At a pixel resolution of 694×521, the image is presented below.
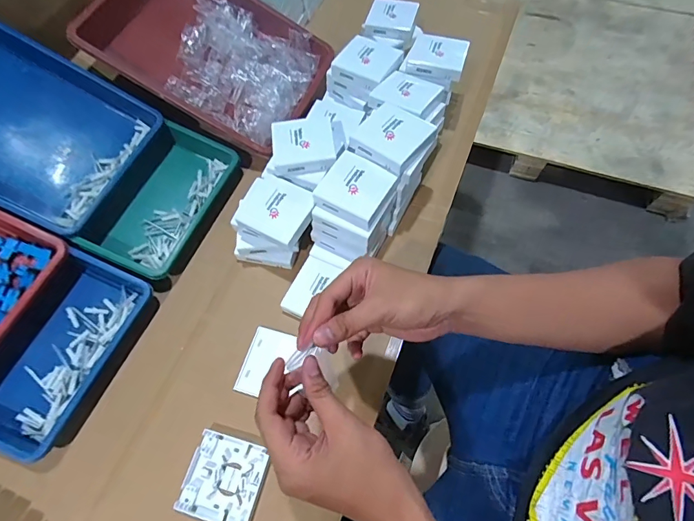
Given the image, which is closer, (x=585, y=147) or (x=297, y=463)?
(x=297, y=463)

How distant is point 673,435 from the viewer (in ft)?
0.83

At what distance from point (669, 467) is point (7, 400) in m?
0.67

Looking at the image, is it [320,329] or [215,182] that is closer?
[320,329]

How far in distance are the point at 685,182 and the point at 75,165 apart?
176.6cm

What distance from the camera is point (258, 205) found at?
53.6cm

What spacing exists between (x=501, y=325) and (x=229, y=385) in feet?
1.19

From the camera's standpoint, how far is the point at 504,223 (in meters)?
1.45

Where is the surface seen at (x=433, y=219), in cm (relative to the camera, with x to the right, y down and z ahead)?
(13.4, -6.3, 61.7)

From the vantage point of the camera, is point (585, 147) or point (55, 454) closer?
point (55, 454)

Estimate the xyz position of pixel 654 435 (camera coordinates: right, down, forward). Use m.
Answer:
(0.199, 0.113, 0.259)

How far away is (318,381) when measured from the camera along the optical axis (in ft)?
1.09

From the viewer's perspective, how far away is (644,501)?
9.79 inches

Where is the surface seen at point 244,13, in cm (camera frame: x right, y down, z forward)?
(-17.8, -43.0, 69.9)

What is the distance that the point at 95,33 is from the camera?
650 millimetres

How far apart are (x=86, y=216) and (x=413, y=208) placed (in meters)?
0.47

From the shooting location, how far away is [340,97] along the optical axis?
0.66 m

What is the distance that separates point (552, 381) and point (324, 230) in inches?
12.87

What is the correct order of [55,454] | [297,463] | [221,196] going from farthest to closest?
1. [221,196]
2. [55,454]
3. [297,463]

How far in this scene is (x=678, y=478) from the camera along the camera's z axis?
0.24 metres

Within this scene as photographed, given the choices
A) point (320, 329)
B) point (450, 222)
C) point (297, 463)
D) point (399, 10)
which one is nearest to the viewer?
point (297, 463)

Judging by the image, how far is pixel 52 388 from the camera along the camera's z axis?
0.51 metres
